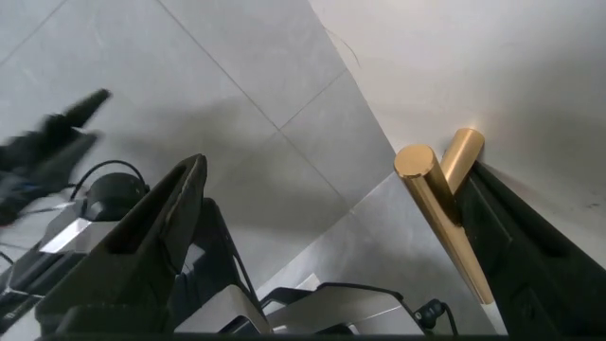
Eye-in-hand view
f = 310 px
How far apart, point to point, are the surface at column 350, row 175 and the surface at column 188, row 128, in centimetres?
About 41.7 centimetres
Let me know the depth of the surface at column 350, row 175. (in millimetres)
About 811 millimetres
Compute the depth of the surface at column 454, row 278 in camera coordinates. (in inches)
About 27.7 inches
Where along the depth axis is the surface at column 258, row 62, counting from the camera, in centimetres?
About 55.6 centimetres
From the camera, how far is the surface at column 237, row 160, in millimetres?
About 671 millimetres
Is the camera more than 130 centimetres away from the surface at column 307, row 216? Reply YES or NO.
NO
